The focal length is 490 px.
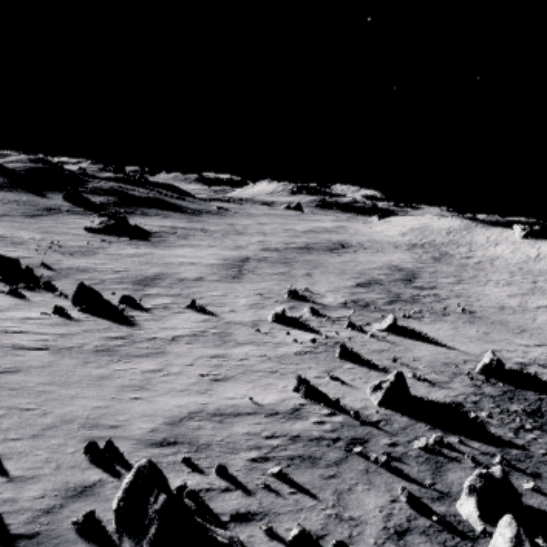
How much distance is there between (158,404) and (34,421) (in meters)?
3.44

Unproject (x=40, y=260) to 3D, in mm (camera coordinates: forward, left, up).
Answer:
(41619, 18582, 1314)

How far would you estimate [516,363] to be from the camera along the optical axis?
2615 centimetres

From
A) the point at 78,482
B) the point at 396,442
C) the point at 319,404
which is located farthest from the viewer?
the point at 319,404

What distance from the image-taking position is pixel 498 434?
17237 mm

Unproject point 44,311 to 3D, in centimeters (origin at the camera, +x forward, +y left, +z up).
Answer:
(2599, 1129, -170)

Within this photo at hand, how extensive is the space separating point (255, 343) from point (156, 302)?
9.71m

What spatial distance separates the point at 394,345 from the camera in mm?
27007

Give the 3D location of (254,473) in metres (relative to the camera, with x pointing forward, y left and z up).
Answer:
(12.10, 0.38, -4.48)

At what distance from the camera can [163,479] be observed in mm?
8585

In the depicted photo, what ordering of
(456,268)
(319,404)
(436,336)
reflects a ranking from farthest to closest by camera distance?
(456,268) → (436,336) → (319,404)

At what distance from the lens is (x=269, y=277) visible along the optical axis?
45.3 meters

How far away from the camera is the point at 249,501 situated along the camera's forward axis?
10.9 metres

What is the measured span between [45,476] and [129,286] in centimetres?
2594

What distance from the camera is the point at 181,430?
13.8 m

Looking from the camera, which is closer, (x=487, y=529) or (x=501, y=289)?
(x=487, y=529)

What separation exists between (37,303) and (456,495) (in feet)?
74.8

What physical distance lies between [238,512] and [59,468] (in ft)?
12.0

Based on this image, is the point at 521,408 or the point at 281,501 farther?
the point at 521,408

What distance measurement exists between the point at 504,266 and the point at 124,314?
5447 centimetres

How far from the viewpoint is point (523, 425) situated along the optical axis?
1829 centimetres

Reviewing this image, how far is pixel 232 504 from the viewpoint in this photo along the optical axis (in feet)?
35.0

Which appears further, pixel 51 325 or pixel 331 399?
pixel 51 325
